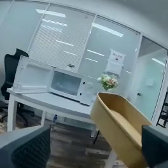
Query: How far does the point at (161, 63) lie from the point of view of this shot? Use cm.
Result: 194.4 cm.
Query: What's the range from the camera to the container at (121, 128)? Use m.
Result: 0.127 m from the camera.
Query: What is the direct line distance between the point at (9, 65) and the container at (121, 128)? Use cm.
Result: Best guess: 176.6 cm.
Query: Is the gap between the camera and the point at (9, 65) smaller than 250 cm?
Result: yep
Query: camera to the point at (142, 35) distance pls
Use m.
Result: Somewhere near 1.778 m.
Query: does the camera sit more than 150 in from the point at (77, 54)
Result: nope
